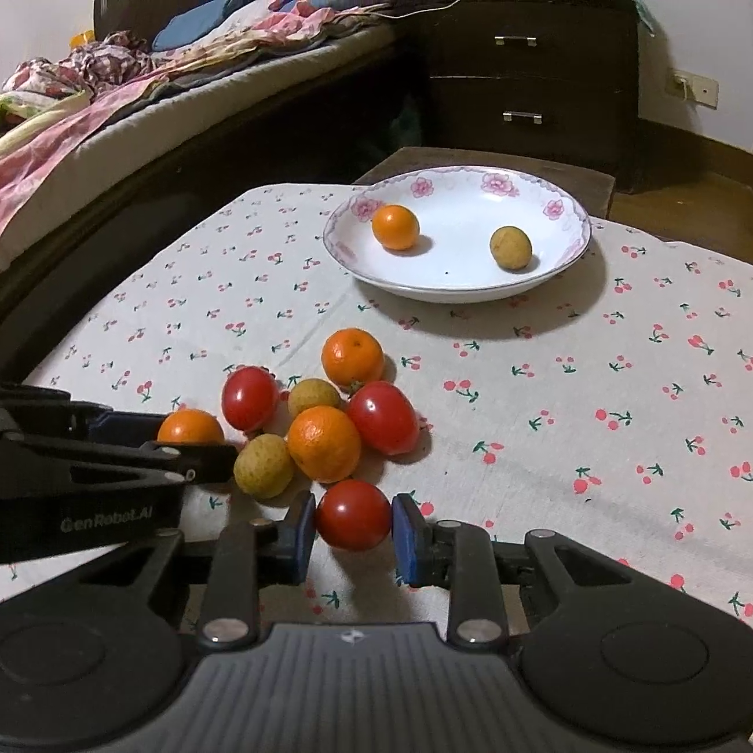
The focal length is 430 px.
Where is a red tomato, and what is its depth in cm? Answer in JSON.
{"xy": [353, 515], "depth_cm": 13.6}
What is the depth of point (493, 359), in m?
0.23
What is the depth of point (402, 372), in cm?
23.5
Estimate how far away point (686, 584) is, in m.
0.13
